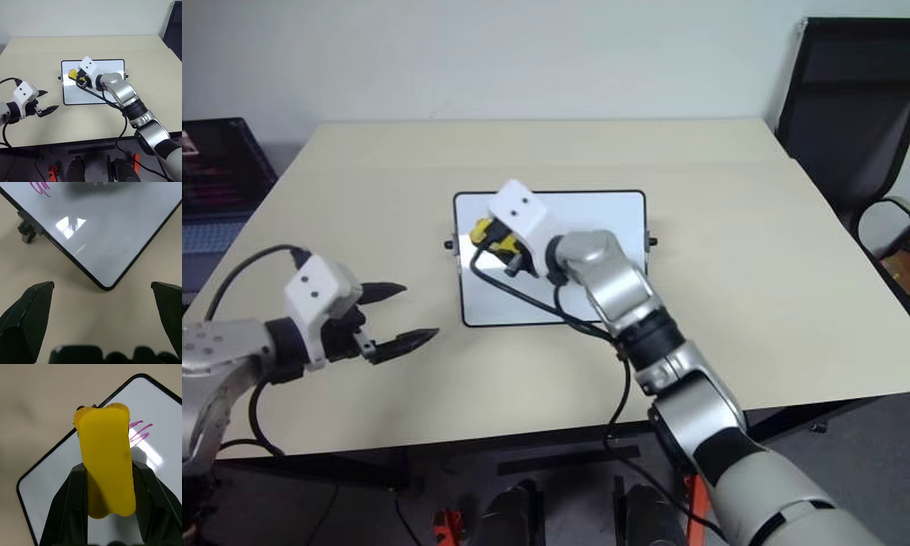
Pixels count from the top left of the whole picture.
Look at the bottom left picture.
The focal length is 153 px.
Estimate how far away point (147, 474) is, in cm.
7.6
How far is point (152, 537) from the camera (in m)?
0.069
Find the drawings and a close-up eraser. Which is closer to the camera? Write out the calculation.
Drawings: pixel (139, 432), depth ≈ 14.4 cm
Close-up eraser: pixel (106, 465), depth ≈ 8.4 cm
Compare the depths: 8.4 < 14.4
Answer: close-up eraser
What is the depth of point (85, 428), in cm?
8.5
